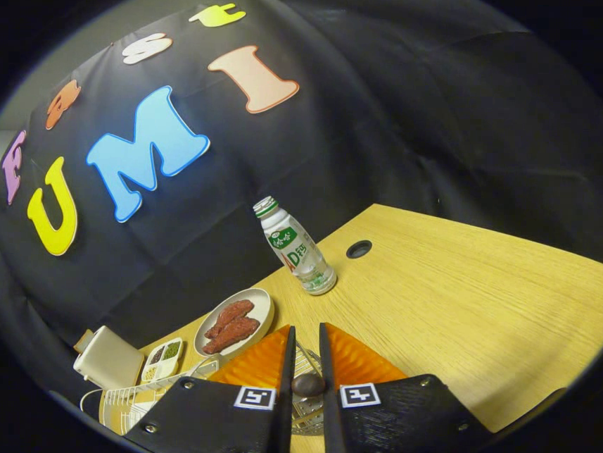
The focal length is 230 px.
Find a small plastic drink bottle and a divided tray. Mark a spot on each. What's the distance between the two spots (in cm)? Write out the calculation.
Small plastic drink bottle: at (295, 247), depth ≈ 32.5 cm
Divided tray: at (162, 360), depth ≈ 37.5 cm
Difference across the image ≈ 44.3 cm
Depth difference = 37.5 - 32.5 = 5.0 cm
Straight-line distance = sqrt(difference across the image^2 + depth difference^2) = sqrt(44.3^2 + 5.0^2) = 44.6 cm
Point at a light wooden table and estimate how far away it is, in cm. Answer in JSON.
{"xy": [470, 311], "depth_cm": 18.6}
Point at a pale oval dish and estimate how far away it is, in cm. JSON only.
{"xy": [260, 305], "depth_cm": 43.0}
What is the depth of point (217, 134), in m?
0.49
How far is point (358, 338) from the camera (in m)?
0.25
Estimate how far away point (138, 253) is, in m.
0.50
